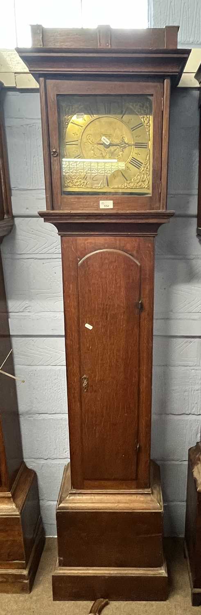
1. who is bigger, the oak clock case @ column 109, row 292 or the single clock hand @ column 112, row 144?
Looks like the oak clock case.
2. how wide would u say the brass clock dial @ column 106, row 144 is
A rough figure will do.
It measures about 1 foot.
